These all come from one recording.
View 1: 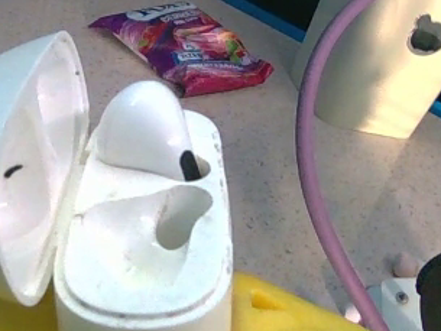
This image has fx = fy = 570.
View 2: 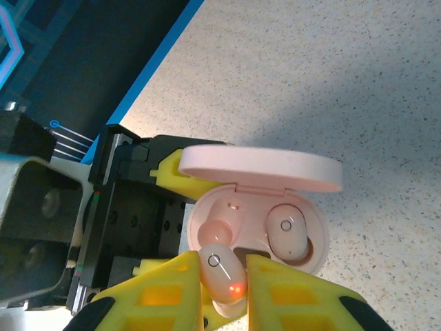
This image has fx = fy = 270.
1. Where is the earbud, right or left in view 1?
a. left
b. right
a
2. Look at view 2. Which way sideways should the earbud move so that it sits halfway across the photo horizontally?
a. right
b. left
b
